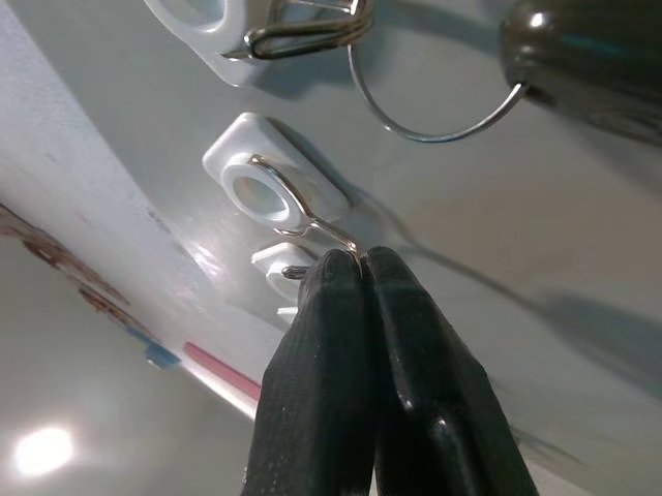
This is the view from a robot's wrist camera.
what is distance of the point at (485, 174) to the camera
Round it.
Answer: 9 cm.
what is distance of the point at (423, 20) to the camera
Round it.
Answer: 7 cm.
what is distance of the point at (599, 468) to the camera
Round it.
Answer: 19 cm.
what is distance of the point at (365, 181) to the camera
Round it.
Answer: 11 cm.
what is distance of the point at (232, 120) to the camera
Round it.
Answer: 12 cm.
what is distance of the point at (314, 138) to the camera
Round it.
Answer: 11 cm.
